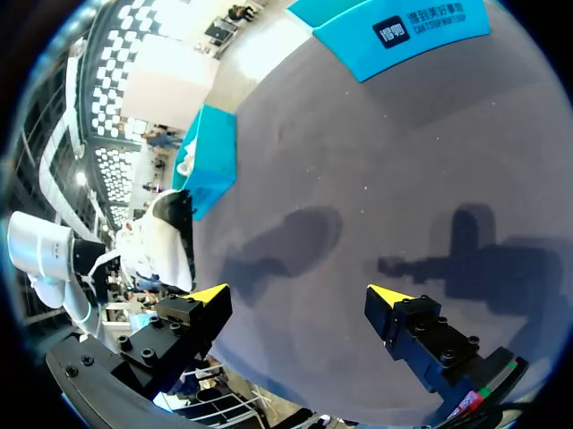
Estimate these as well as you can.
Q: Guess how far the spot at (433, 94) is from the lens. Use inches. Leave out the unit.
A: 7.1
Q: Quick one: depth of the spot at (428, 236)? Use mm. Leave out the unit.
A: 196
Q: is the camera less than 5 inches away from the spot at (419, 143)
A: no
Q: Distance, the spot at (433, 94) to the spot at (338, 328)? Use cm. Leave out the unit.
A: 40.2
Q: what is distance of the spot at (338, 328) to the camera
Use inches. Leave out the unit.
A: 10.5
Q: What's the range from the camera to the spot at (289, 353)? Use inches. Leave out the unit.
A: 13.1
